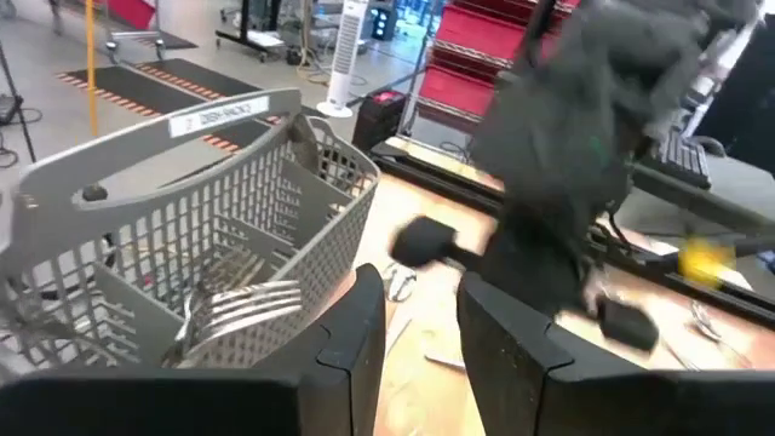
Determine if the flat handle at pixel x=183, y=126 is positioned left of the end effector. Answer yes or no.

yes

Does the robot need to move its hand up or down, as its camera sees things, to point at the flat handle at pixel x=183, y=126?

up

How far does the hand have to reach forward to get level with the flat handle at pixel x=183, y=126, in cm? Leave out the unit.

15.1

